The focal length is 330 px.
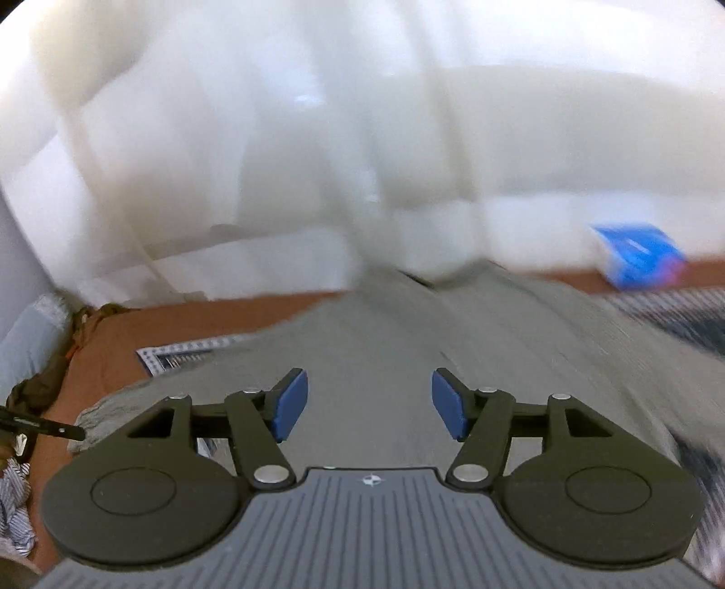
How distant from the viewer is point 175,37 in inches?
11.33

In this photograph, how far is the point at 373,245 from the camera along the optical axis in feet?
1.593

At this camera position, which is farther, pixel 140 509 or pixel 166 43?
pixel 166 43

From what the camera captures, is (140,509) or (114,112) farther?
(114,112)

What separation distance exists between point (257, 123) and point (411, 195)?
0.737 feet

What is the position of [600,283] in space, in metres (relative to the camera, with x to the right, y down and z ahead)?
(0.317, -0.013, 0.386)

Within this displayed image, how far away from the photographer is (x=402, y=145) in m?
0.388

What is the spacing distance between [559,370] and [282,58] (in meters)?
0.459

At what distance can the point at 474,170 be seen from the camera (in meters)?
0.403

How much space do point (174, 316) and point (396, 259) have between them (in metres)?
0.400

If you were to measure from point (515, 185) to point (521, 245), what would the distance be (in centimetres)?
9.5

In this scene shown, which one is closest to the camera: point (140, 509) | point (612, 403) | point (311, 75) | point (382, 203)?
point (140, 509)

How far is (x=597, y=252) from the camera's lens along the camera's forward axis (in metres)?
0.417

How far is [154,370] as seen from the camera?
42.3 centimetres

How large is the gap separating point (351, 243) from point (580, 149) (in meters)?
0.358

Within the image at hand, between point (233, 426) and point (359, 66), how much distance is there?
39.0 cm

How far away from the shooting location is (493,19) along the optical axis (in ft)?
0.881

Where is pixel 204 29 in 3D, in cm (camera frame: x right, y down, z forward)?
(-20.7, -33.0, 28.7)

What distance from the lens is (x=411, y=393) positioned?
316 millimetres

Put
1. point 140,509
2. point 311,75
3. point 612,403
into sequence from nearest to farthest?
point 140,509 < point 612,403 < point 311,75

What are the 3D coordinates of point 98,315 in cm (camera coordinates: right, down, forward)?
(-62.7, 5.2, 59.4)

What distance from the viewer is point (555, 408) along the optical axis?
7.7 cm

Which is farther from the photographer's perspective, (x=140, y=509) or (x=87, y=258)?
(x=87, y=258)
